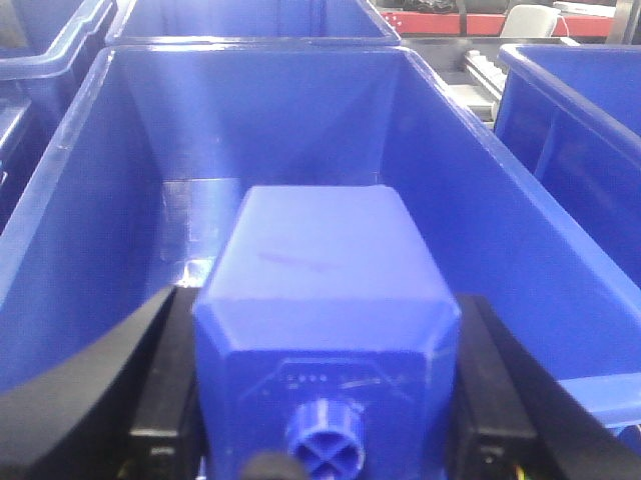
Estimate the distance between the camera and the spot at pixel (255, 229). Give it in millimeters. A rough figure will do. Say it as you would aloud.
One hundred ten millimetres.
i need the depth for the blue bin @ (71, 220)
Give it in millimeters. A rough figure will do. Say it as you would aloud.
Three hundred fifty-seven millimetres.
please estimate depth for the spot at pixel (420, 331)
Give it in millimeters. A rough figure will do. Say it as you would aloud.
Seventy-eight millimetres.
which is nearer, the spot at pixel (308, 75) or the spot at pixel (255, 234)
The spot at pixel (255, 234).
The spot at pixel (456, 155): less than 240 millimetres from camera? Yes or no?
No.
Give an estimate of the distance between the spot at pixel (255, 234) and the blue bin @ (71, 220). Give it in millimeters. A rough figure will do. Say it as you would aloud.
Two hundred ninety-five millimetres.
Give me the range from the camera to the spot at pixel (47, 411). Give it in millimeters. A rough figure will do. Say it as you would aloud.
Sixty-seven millimetres.
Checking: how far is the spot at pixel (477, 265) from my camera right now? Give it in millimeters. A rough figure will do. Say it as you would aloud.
Four hundred eighteen millimetres.
